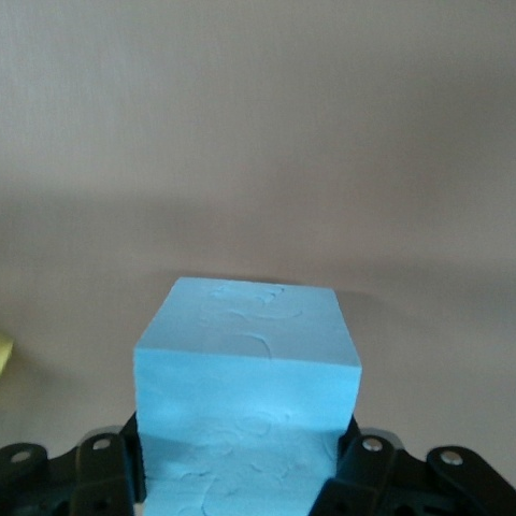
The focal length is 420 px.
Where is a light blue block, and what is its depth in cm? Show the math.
Location: (246, 368)
Edges: (137, 397), (356, 397)
Size in the image = 356 − 137 = 219 px
Actual size ≈ 6.1 cm
Depth = focal length × actual size ÷ size in the image = 420 × 6.1 ÷ 219 = 11.7 cm
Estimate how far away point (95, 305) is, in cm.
19.6
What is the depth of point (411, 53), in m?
0.17
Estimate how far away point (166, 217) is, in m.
0.19
